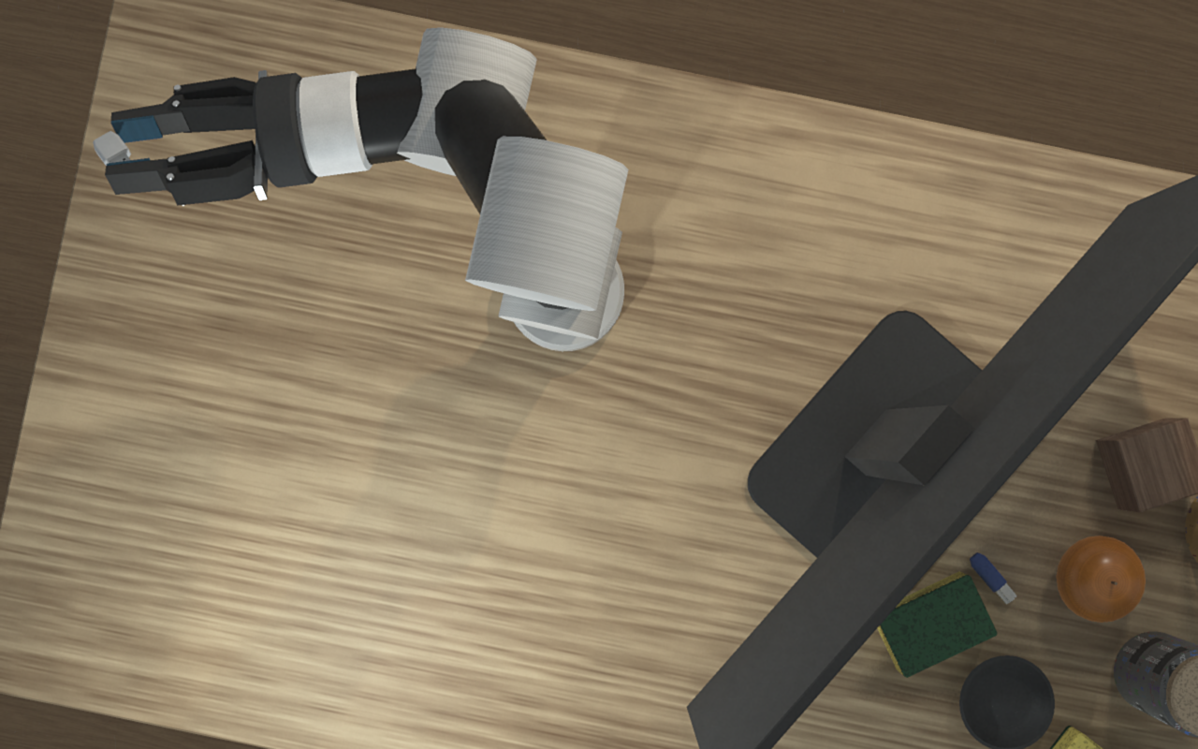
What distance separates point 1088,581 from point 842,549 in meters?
0.254

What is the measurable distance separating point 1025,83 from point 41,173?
1.408 m

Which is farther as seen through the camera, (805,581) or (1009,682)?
(1009,682)

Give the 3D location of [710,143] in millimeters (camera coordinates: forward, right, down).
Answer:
(1521, 99, -205)

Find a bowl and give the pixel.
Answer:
[1007,703]

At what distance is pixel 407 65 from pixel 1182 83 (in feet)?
4.489

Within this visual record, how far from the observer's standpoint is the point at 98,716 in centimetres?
241.6

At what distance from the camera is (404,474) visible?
1512mm

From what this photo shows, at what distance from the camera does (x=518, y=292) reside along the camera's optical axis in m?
1.014

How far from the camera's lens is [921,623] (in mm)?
1469

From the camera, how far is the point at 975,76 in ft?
8.021

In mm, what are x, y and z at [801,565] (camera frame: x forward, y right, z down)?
(1509, 178, 168)

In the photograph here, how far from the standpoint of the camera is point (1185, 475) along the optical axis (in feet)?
4.750

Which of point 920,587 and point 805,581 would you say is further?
point 920,587

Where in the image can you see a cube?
(1151, 463)

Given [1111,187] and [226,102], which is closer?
[226,102]

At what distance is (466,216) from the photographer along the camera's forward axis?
151.9cm

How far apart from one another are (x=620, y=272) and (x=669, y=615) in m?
0.304

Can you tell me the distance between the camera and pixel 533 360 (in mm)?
1515
